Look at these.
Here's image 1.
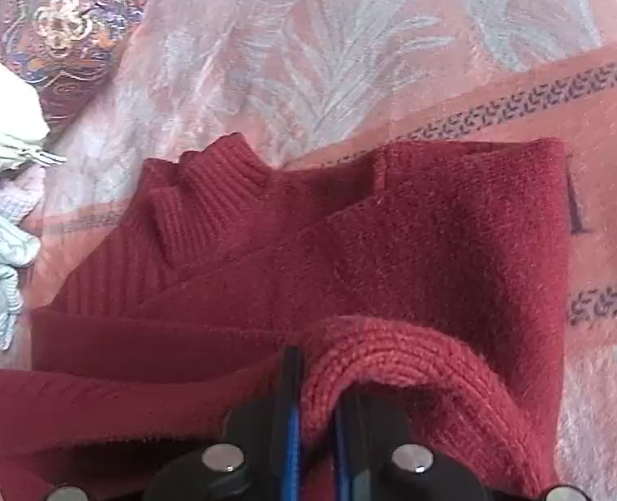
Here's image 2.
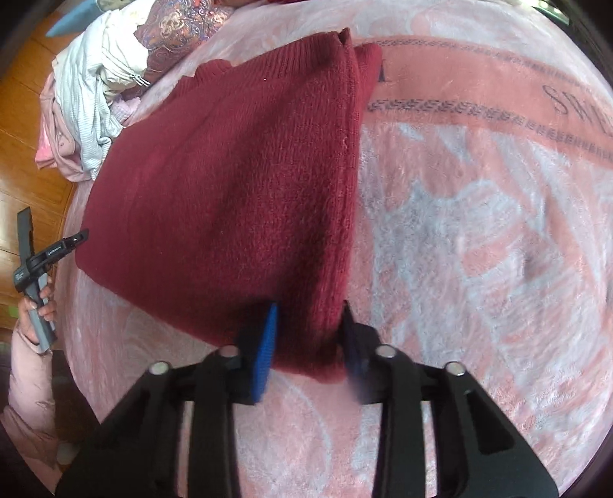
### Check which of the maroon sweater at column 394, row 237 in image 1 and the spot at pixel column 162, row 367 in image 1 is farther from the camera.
The spot at pixel column 162, row 367 in image 1.

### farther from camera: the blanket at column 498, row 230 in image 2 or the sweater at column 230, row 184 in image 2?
The sweater.

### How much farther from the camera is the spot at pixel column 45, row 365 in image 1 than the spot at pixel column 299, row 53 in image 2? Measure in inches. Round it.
11 in.

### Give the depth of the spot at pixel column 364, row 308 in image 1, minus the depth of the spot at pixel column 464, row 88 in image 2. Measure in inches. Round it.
5 in.

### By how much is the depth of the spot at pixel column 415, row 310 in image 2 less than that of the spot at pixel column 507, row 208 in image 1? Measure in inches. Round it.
4 in.

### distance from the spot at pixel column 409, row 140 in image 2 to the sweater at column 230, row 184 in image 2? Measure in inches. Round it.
5 in.

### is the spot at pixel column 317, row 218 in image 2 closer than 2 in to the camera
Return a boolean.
False

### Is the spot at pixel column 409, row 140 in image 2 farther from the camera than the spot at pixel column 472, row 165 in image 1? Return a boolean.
False

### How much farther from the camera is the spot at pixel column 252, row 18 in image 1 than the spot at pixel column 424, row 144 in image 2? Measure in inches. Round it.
11 in.

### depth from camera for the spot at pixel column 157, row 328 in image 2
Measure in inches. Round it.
7 in.

